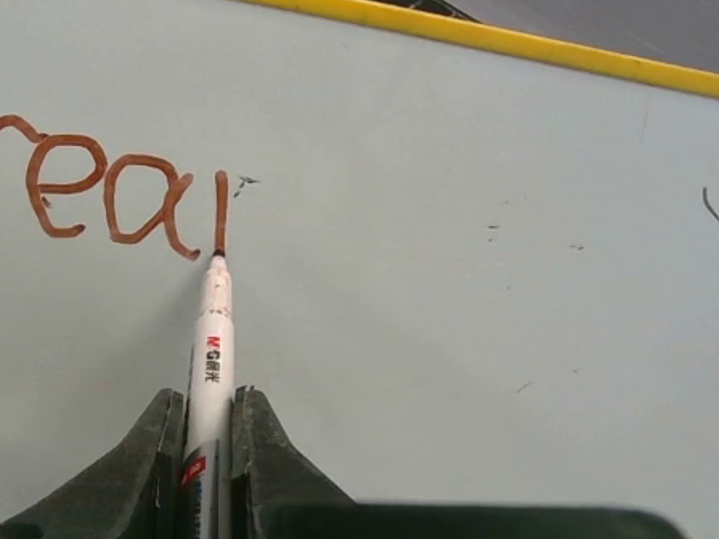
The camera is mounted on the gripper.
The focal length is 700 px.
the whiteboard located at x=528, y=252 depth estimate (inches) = 8
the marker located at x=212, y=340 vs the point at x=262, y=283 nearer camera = marker located at x=212, y=340
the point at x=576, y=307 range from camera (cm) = 22
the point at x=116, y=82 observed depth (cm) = 17
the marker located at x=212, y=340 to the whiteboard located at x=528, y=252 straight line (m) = 0.10
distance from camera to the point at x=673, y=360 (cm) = 23
